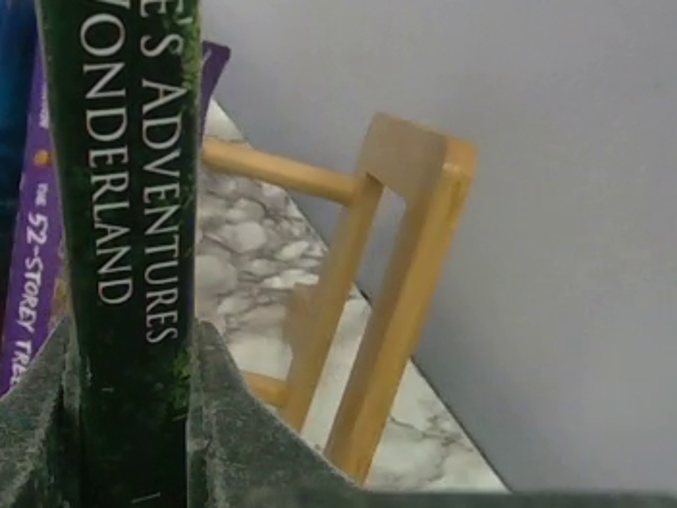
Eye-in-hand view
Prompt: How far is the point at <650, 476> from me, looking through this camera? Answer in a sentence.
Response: I'd say 48.2 cm.

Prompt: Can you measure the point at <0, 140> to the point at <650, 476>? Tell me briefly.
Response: Just about 38.0 cm.

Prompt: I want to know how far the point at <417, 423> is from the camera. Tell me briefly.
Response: Somewhere near 53.0 cm.

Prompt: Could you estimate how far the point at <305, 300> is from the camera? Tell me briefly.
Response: Roughly 48.6 cm.

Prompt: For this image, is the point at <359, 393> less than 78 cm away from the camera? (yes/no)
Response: yes

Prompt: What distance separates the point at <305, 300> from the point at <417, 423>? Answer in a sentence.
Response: It's about 11.0 cm.

